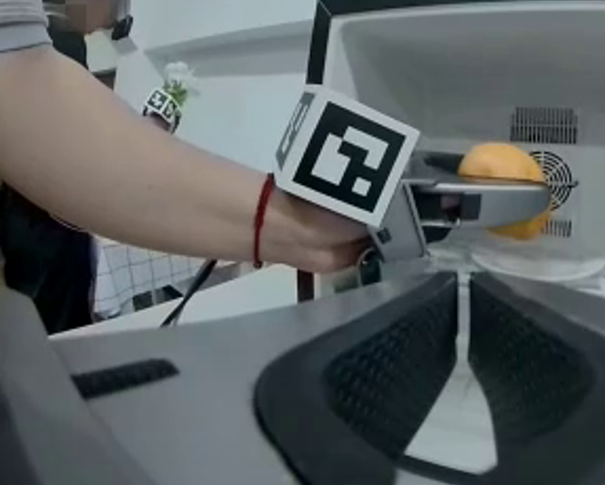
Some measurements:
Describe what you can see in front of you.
A bare arm with a red string bracelet reaches in from the left, working a grey gripper with a black-and-white marker cube on it. That gripper holds an orange, rounded object inside an open appliance with a pale interior and vents, while the jaws of your own gripper fill the foreground. Behind the arm there are a white flower, a checked cloth and part of another person in dark clothing.
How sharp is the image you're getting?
It's rather soft and low in detail, though the main shapes and the marker pattern are still easy to make out.
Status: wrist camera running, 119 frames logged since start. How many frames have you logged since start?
I've logged 119 frames since start.
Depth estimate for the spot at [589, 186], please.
Approx. 27.9 cm.
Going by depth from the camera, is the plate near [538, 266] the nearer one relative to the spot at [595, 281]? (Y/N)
N.
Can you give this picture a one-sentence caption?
A person uses a hand-held gripper with a marker cube on it to hold an orange, round fruit-like object inside a white-lined appliance.
